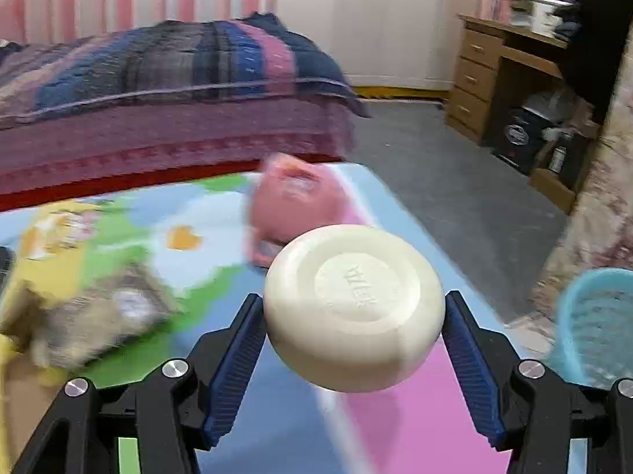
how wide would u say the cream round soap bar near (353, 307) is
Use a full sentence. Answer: In reality, the cream round soap bar near (353, 307) is 55mm wide.
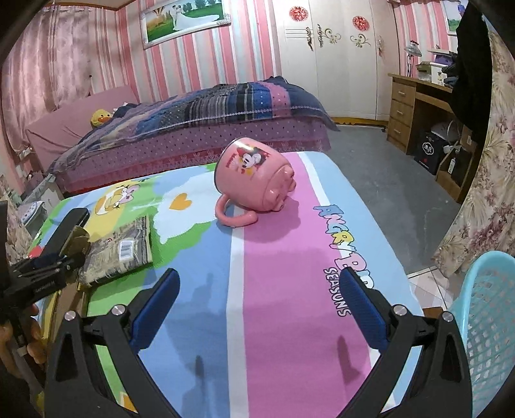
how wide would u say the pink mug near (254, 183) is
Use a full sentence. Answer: In reality, the pink mug near (254, 183) is 91mm wide.
